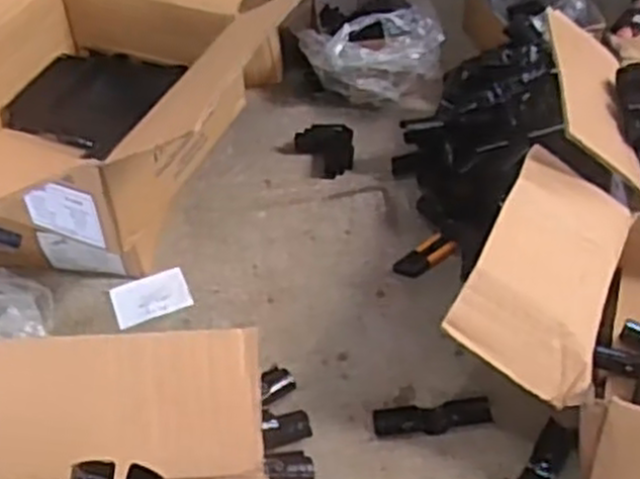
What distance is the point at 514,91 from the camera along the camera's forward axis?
1142 mm

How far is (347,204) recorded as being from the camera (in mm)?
1118

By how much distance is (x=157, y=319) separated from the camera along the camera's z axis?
999 mm

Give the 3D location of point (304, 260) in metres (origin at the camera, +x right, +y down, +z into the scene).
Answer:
(-0.020, 0.027, 1.052)

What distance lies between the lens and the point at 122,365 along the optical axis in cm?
73.7

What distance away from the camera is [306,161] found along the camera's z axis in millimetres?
1171

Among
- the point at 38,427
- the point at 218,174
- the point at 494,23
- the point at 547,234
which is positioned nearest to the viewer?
the point at 38,427

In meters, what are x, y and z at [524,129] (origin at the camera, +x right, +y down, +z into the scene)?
(0.290, -0.156, 1.129)

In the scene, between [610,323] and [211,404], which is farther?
[610,323]

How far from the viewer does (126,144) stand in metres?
0.822

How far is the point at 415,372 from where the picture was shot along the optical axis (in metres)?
0.920

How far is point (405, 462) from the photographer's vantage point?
844 mm

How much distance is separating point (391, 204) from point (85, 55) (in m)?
0.491

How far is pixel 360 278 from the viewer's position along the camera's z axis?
1024 millimetres

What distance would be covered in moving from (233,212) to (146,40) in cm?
27.2

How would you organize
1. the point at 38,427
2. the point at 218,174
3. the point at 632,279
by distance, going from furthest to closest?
the point at 218,174 > the point at 632,279 > the point at 38,427

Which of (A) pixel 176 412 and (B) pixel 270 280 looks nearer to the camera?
(A) pixel 176 412

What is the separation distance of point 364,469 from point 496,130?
549 mm

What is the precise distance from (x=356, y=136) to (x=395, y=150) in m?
0.070

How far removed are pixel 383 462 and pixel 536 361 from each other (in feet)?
0.656

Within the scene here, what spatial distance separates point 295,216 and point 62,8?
437mm

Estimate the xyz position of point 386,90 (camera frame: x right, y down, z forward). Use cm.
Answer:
(10.6, -23.8, 126.5)

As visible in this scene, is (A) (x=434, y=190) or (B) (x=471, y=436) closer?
(B) (x=471, y=436)
